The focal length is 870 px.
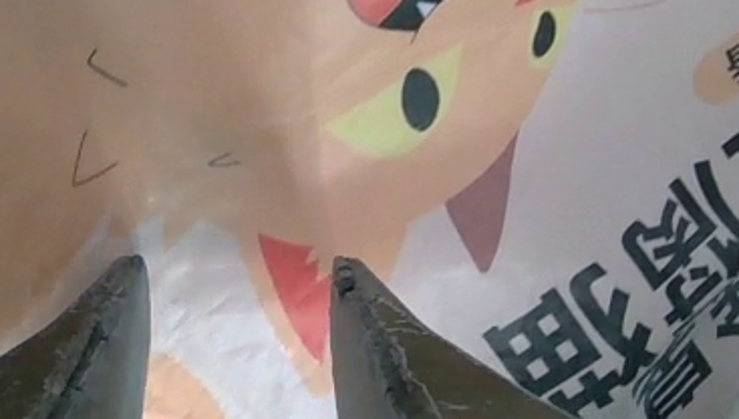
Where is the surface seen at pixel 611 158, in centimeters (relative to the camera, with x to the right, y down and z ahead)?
(4.6, -1.0, 17.6)

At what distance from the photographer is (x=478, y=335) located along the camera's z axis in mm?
176

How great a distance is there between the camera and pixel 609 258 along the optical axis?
0.179 metres

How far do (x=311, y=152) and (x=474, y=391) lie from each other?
0.241 feet

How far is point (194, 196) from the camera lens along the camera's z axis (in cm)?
15.2

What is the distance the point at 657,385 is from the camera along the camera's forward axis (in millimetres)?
191

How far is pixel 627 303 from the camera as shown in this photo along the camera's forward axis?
0.183m

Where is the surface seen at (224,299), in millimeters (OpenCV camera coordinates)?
(-28, 17, 164)

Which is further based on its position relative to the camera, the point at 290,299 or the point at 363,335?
the point at 290,299

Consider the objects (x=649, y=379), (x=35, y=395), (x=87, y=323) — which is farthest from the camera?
(x=649, y=379)

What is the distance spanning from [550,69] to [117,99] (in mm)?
81

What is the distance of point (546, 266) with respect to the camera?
0.177 m

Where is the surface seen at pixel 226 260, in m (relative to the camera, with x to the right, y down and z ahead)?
(-0.027, 0.010, 0.161)

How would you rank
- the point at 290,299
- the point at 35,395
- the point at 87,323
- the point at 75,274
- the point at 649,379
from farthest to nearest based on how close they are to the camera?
the point at 649,379
the point at 290,299
the point at 75,274
the point at 87,323
the point at 35,395

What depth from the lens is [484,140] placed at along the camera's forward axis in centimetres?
16.8

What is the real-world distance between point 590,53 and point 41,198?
4.09 inches

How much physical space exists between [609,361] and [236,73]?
0.097 meters

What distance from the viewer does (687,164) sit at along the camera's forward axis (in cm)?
18.1

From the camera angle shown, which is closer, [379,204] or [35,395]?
[35,395]

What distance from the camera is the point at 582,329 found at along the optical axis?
0.181 m

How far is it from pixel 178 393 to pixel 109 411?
0.068 m
